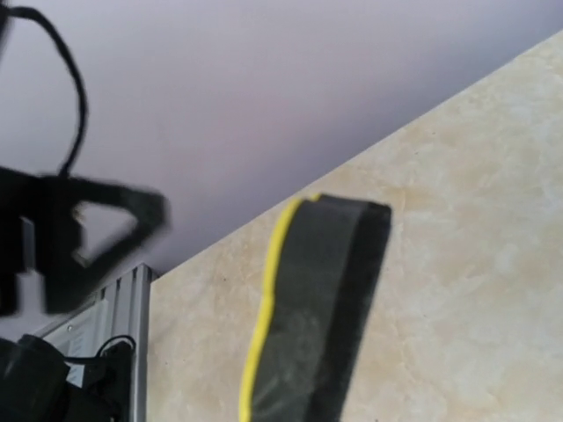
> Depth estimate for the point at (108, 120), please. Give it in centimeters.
~44.2 cm
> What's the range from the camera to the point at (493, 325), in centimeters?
~27.4 cm
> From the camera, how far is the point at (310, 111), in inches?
~18.8 in
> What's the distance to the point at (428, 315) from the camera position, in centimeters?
~30.7 cm
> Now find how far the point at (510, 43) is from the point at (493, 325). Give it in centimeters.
~35.7 cm
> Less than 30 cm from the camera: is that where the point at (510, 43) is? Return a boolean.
False
